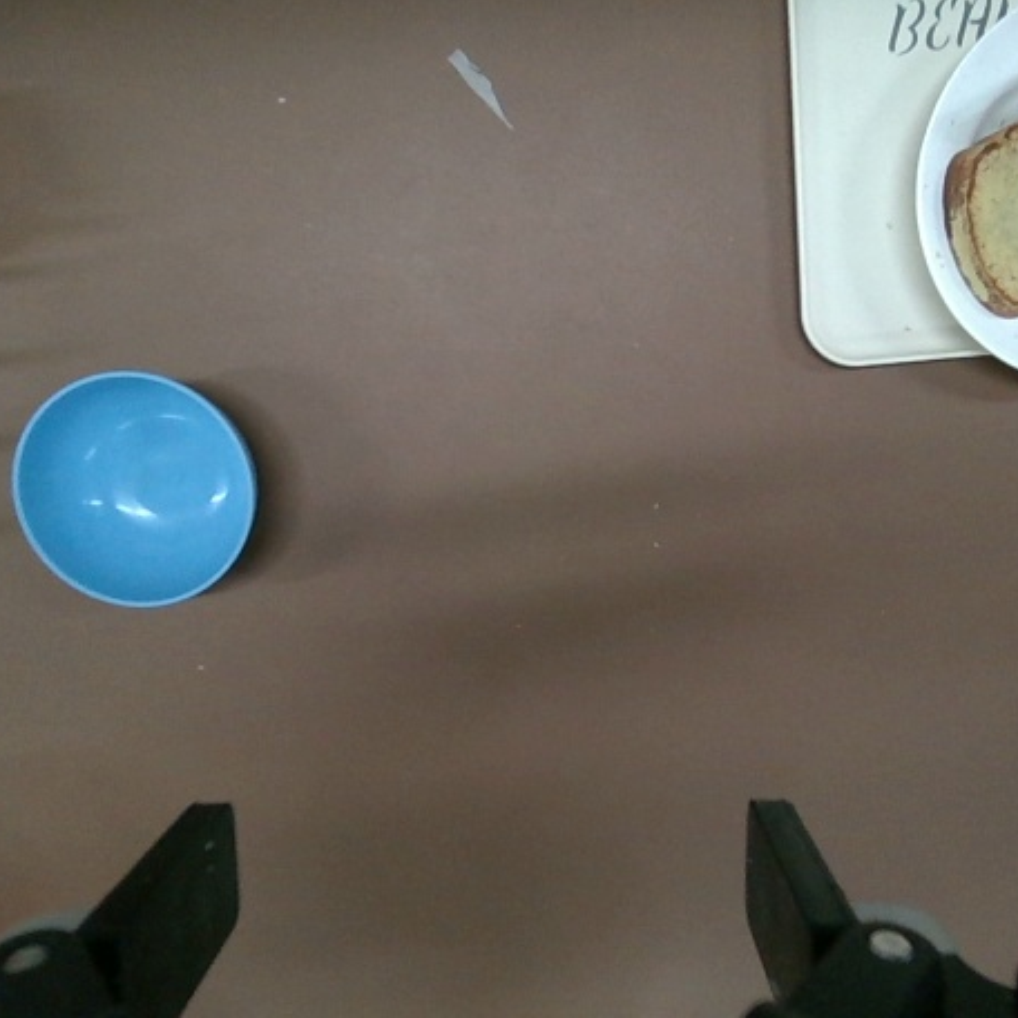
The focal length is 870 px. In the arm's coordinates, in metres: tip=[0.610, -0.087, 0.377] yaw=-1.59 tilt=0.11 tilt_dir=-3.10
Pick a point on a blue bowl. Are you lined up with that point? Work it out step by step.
Blue bowl: at (132, 476)
Where the gripper would land: (528, 473)
Error right in the image ≈ -0.241 m
Error up in the image ≈ 0.006 m
Image right, in the arm's axes = (cos(yaw), sin(yaw)) = (cos(-1.59), sin(-1.59)) = (-0.019, -1.000)
Image up, in the arm's axes = (-sin(yaw), cos(yaw)) = (1.000, -0.019)
Move = error right × image right + error up × image up = -0.241 × (-0.019, -1.000) + 0.006 × (1.000, -0.019) = (0.011, 0.241) m
Goal = tip + move = (0.610, -0.087) + (0.011, 0.241) = (0.621, 0.154) m
Length of the move = √(0.011² + 0.241²) = 0.241 m
Lined up (within 0.02 m)? 0.241 ≥ 0.02, so no
